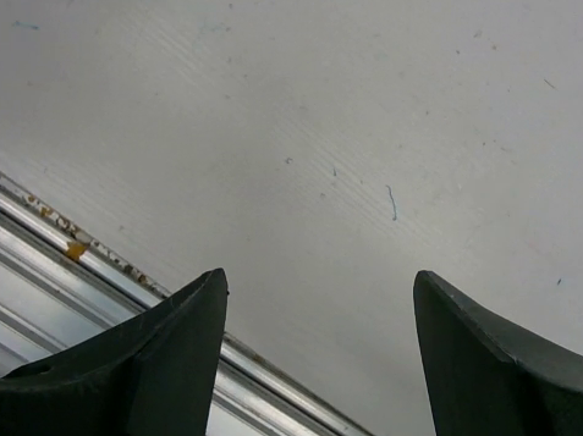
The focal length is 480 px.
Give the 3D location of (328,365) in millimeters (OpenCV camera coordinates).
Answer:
(25, 99, 320)

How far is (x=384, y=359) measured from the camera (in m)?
0.322

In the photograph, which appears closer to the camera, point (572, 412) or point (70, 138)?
point (572, 412)

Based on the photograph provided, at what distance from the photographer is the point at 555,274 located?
0.329m

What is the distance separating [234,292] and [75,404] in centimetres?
25.6

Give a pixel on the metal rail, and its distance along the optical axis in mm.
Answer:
(21, 242), 308 mm

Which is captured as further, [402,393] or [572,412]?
[402,393]

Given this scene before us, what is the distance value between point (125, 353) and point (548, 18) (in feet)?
1.197

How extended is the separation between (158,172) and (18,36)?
120 millimetres

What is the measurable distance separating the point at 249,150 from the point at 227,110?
3.0 cm

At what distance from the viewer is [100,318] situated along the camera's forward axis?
0.309m

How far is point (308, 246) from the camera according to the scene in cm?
31.9

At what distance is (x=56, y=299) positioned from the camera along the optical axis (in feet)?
1.009

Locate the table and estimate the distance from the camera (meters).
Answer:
(412, 70), 0.325 meters

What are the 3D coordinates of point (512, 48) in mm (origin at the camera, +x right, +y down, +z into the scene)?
(156, -120, 329)

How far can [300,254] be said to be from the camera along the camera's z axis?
1.047 feet

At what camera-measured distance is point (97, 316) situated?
30.9 centimetres

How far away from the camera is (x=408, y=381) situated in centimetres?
32.3
